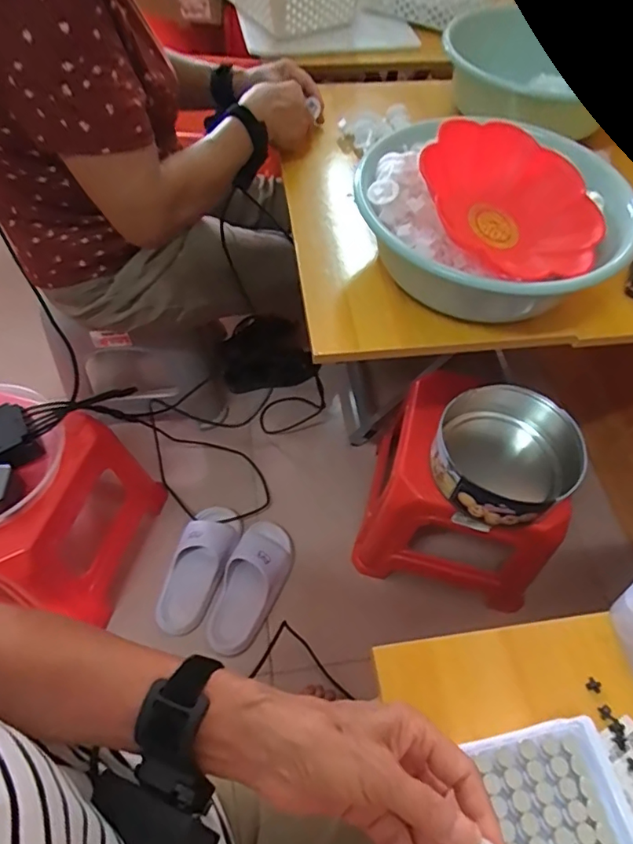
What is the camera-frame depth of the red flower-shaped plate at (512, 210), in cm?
54.6
